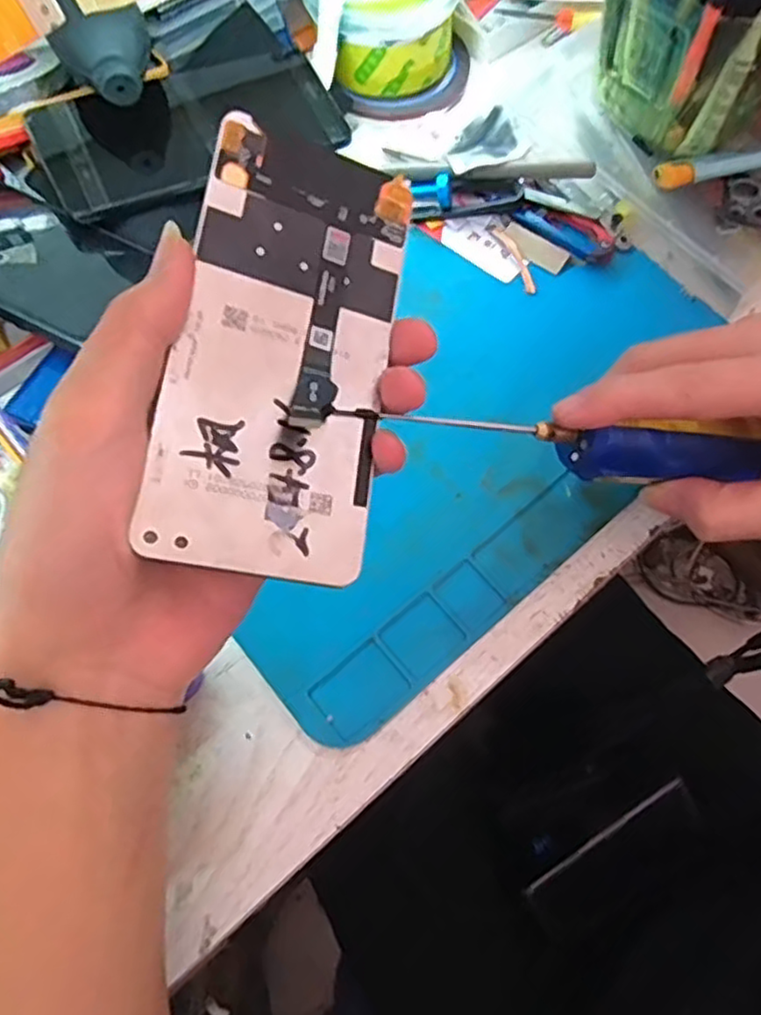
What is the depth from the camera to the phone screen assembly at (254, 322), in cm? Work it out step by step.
Opposite edges: (328, 150), (238, 574)
Actual size across the view ≈ 14.3 cm
Size in pixels = √((328 - 238)² + (574 - 150)²) = 433 px
Focal length ≈ 670 px
Distance from the camera = focal length · actual size / size in pixels = 670 · 14.3 / 433 = 22.1 cm
